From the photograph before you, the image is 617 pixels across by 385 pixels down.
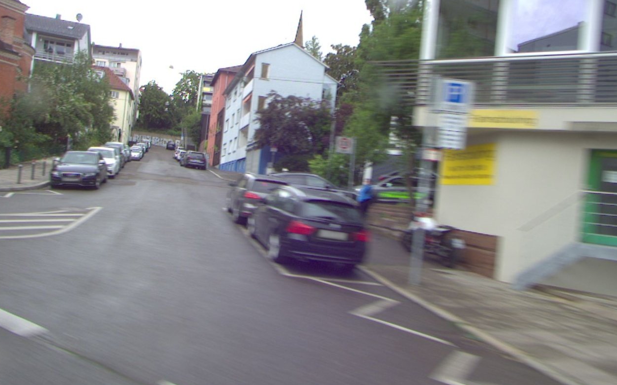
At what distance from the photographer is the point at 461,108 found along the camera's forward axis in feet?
29.6

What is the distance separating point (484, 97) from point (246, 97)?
1383 inches

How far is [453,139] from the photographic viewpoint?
9.02 metres

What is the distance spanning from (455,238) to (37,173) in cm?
1858

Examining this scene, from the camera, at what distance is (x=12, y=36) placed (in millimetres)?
27294

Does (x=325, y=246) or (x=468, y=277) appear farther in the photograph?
(x=468, y=277)

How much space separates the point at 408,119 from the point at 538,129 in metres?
6.59

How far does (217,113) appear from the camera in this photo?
66.1m

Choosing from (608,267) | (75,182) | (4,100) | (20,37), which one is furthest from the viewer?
(20,37)

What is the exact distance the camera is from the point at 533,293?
31.2 feet

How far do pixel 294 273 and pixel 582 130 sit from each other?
639 cm

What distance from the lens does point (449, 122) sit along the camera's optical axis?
9.00m

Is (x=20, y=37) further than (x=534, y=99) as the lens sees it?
Yes

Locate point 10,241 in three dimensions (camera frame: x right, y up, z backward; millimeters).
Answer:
(-4825, -762, -7497)

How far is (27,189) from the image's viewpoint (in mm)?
16487

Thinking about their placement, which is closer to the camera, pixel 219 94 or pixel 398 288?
pixel 398 288

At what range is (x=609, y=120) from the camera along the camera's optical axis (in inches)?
378

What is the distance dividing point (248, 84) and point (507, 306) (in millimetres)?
40044

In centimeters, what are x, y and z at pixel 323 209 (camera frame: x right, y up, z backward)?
(29, -32, -946)

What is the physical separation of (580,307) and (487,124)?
12.6ft

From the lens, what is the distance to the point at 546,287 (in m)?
9.88

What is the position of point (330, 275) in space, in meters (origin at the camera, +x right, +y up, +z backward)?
(0.40, -1.46, -8.95)

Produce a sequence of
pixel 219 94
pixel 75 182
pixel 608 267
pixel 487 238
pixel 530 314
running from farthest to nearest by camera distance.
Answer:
pixel 219 94 → pixel 75 182 → pixel 487 238 → pixel 608 267 → pixel 530 314
